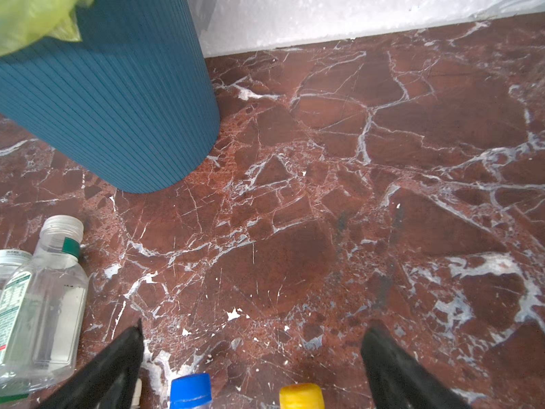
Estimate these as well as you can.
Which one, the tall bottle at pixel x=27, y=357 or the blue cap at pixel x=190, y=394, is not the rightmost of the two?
the tall bottle
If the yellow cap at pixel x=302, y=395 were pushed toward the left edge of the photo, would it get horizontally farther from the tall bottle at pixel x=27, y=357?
no
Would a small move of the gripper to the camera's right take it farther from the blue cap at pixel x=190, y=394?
yes
